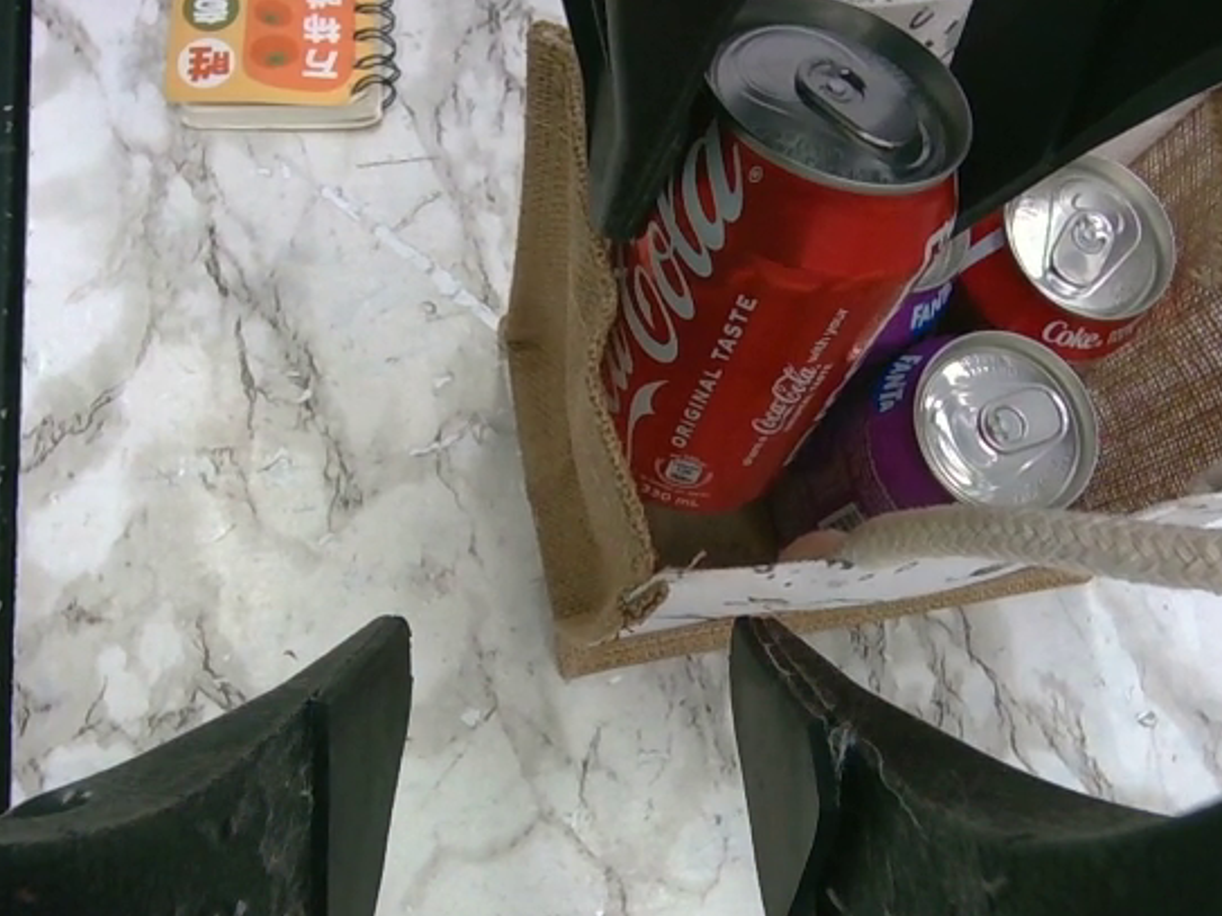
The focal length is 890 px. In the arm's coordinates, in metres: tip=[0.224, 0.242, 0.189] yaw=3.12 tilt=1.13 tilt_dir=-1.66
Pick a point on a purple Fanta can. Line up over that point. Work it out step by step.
Purple Fanta can: pixel (926, 311)
Spot straight below the gripper: (514, 691)
Error right in the picture ≈ 0.108 m
Error up in the picture ≈ 0.099 m
Picture right, in the arm's axes = (cos(yaw), sin(yaw)) = (cos(3.12), sin(3.12)) = (-1.000, 0.022)
Picture up, in the arm's axes = (-sin(yaw), cos(yaw)) = (-0.022, -1.000)
Move = error right * picture right + error up * picture up = 0.108 * (-1.000, 0.022) + 0.099 * (-0.022, -1.000) = (-0.110, -0.097) m
New position = tip + move = (0.224, 0.242) + (-0.110, -0.097) = (0.114, 0.145) m
Distance to move = sqrt((-0.110)^2 + (-0.097)^2) = 0.147 m
Lined up before the move (within 0.02 m)? 0.147 >= 0.02, so no
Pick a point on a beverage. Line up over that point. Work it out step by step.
Beverage: pixel (1074, 259)
Spot straight below the gripper: (514, 691)
Error right in the picture ≈ 0.151 m
Error up in the picture ≈ 0.114 m
Picture right, in the arm's axes = (cos(yaw), sin(yaw)) = (cos(3.12), sin(3.12)) = (-1.000, 0.022)
Picture up, in the arm's axes = (-sin(yaw), cos(yaw)) = (-0.022, -1.000)
Move = error right * picture right + error up * picture up = 0.151 * (-1.000, 0.022) + 0.114 * (-0.022, -1.000) = (-0.154, -0.111) m
New position = tip + move = (0.224, 0.242) + (-0.154, -0.111) = (0.070, 0.131) m
Distance to move = sqrt((-0.154)^2 + (-0.111)^2) = 0.190 m
Lined up before the move (within 0.02 m)? 0.190 >= 0.02, so no
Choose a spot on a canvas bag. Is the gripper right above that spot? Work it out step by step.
Canvas bag: pixel (1220, 379)
Spot straight below the gripper: (514, 691)
Error right in the picture ≈ 0.198 m
Error up in the picture ≈ 0.083 m
Picture right, in the arm's axes = (cos(yaw), sin(yaw)) = (cos(3.12), sin(3.12)) = (-1.000, 0.022)
Picture up, in the arm's axes = (-sin(yaw), cos(yaw)) = (-0.022, -1.000)
Move = error right * picture right + error up * picture up = 0.198 * (-1.000, 0.022) + 0.083 * (-0.022, -1.000) = (-0.200, -0.079) m
New position = tip + move = (0.224, 0.242) + (-0.200, -0.079) = (0.024, 0.163) m
Distance to move = sqrt((-0.200)^2 + (-0.079)^2) = 0.215 m
Lined up (within 0.02 m)? 0.215 >= 0.02, so no
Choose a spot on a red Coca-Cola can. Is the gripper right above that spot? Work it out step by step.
Red Coca-Cola can: pixel (811, 205)
Spot straight below the gripper: (514, 691)
Error right in the picture ≈ 0.039 m
Error up in the picture ≈ 0.072 m
Picture right, in the arm's axes = (cos(yaw), sin(yaw)) = (cos(3.12), sin(3.12)) = (-1.000, 0.022)
Picture up, in the arm's axes = (-sin(yaw), cos(yaw)) = (-0.022, -1.000)
Move = error right * picture right + error up * picture up = 0.039 * (-1.000, 0.022) + 0.072 * (-0.022, -1.000) = (-0.041, -0.071) m
New position = tip + move = (0.224, 0.242) + (-0.041, -0.071) = (0.183, 0.171) m
Distance to move = sqrt((-0.041)^2 + (-0.071)^2) = 0.082 m
Lined up (within 0.02 m)? 0.082 >= 0.02, so no
